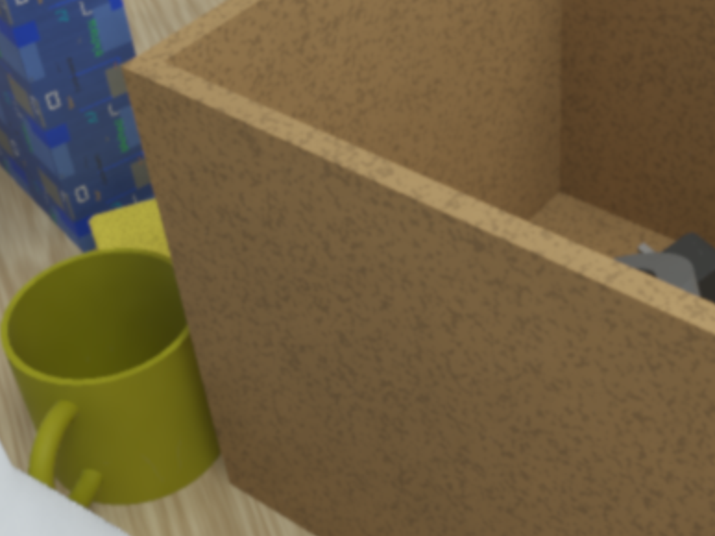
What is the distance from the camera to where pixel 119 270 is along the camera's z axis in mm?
617

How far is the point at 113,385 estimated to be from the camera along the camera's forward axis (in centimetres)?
55.3

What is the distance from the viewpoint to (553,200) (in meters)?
0.725

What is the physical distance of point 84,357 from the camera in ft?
2.106

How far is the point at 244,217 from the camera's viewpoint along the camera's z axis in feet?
1.520

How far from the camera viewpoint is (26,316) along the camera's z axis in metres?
0.601

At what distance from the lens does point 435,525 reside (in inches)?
19.79
